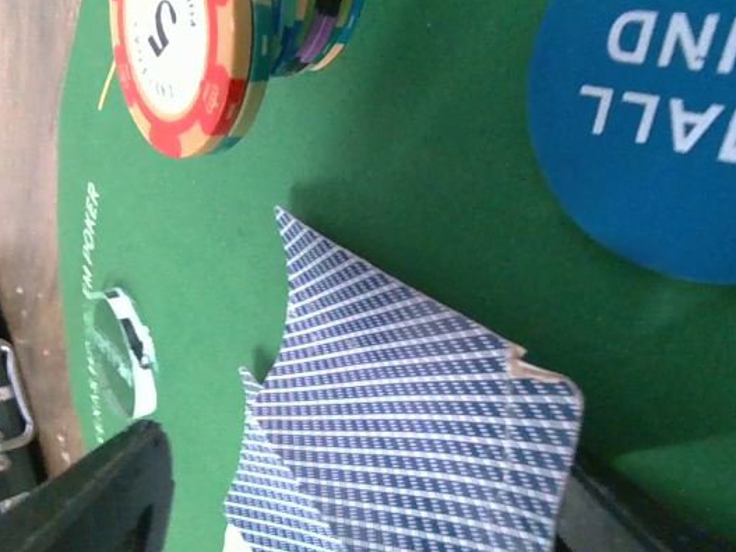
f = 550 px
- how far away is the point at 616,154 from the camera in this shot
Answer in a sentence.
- It's about 74 millimeters away.
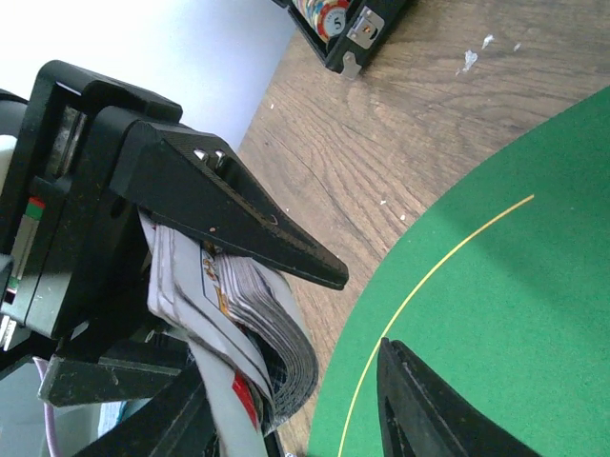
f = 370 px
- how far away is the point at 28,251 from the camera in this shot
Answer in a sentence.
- It's about 105 millimeters away.
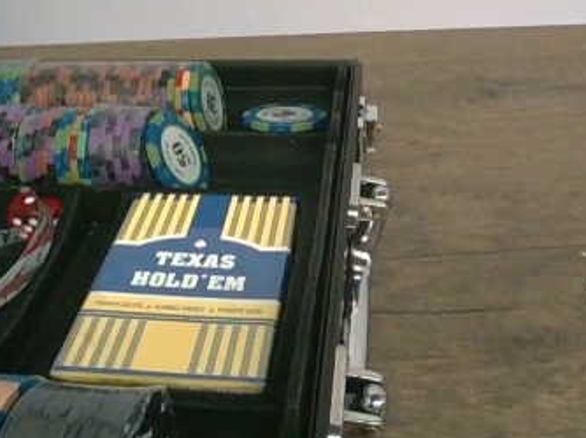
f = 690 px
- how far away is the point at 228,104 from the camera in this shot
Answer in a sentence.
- It's about 343 millimeters away.
